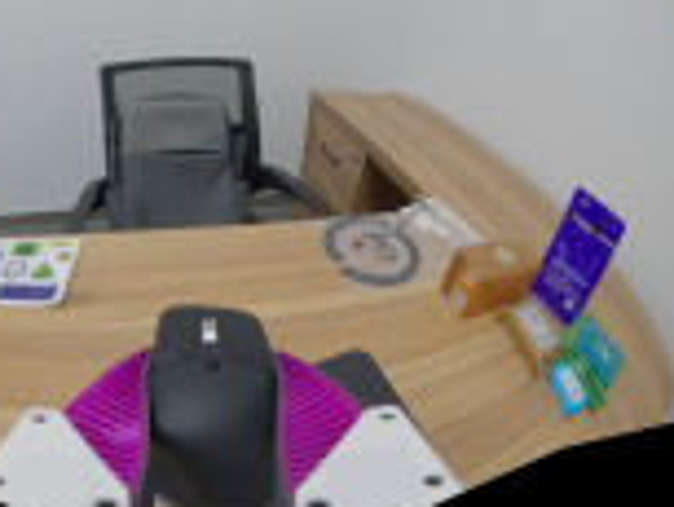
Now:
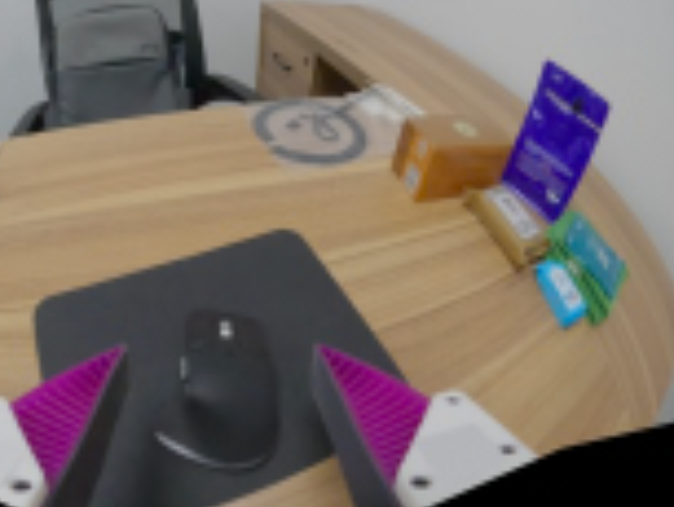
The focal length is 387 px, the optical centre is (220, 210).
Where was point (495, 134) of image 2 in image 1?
[528, 257]
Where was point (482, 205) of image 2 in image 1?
[512, 319]
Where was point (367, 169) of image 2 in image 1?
[421, 290]
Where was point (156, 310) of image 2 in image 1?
hidden
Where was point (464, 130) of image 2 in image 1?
[504, 256]
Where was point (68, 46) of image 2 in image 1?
[134, 130]
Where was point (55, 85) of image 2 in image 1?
[119, 168]
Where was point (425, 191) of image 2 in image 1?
[467, 311]
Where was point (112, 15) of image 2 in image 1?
[179, 104]
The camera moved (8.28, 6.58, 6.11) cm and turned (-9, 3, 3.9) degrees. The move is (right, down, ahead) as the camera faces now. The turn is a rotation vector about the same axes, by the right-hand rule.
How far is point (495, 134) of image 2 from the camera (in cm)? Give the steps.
Same point in image 1: (528, 257)
Lens distortion: too large to triangulate
Depth by eye ≈ 39.5 cm
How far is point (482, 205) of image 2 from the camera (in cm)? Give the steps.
Same point in image 1: (512, 319)
Lens distortion: too large to triangulate
Depth by eye ≈ 37.5 cm
